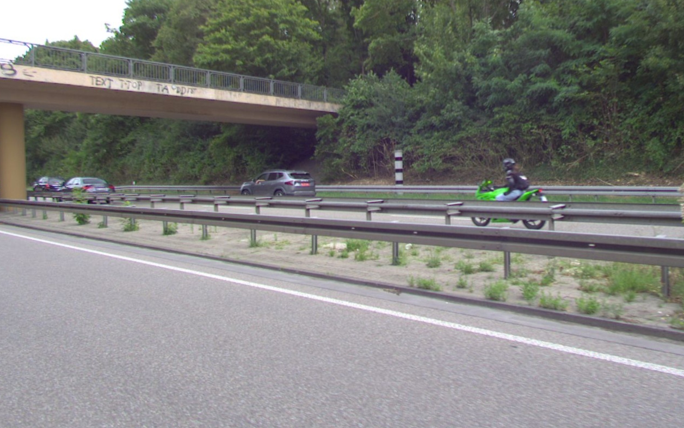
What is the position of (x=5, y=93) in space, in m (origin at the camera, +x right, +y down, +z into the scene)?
(-14.57, -5.18, 25.07)

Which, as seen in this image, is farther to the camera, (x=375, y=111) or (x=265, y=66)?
(x=265, y=66)

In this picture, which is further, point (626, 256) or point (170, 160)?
point (170, 160)

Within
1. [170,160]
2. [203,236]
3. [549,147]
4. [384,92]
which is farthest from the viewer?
[170,160]

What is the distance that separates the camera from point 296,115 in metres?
36.4

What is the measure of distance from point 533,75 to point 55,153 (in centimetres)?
6968

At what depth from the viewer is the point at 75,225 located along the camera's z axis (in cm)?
1684

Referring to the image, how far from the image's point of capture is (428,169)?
100ft

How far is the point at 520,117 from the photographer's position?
83.3 feet

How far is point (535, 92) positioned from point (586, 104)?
230 cm

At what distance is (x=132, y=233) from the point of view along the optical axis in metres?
14.0

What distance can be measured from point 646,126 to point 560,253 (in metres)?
17.0

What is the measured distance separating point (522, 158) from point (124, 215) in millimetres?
18347

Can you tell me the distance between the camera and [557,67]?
23.8 meters

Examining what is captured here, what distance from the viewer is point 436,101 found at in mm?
28423

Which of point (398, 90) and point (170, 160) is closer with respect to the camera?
point (398, 90)

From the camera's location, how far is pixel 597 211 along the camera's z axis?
8.02 metres

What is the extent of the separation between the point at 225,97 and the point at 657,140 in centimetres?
2199

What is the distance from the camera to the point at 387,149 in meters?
32.1

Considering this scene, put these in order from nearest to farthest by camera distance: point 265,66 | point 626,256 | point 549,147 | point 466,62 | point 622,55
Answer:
point 626,256 → point 622,55 → point 549,147 → point 466,62 → point 265,66

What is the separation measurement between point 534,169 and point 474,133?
3.84 metres

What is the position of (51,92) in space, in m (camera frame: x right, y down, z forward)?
(-13.34, -5.53, 26.38)

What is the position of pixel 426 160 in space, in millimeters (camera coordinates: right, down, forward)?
(4667, -2837, 29214)
